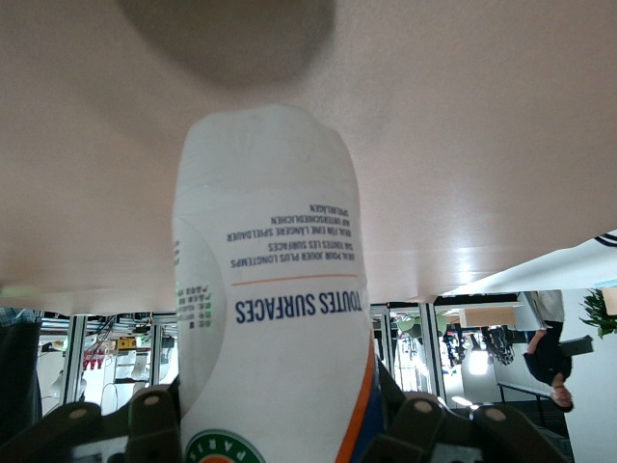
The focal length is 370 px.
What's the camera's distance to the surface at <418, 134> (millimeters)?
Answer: 225
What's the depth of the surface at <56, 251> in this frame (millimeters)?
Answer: 453
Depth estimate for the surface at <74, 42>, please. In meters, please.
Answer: 0.147
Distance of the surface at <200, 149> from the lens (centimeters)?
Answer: 13.0
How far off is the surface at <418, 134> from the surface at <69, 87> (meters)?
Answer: 0.185
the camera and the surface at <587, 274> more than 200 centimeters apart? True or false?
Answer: false
